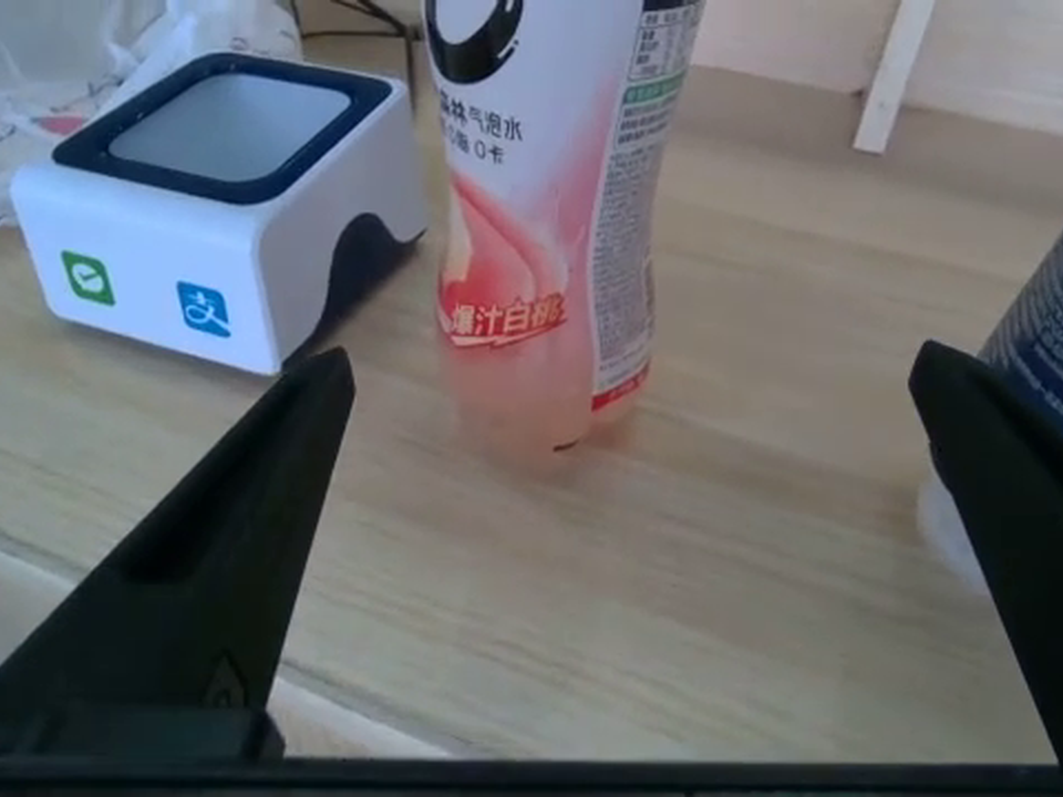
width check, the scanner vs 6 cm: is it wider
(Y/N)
Y

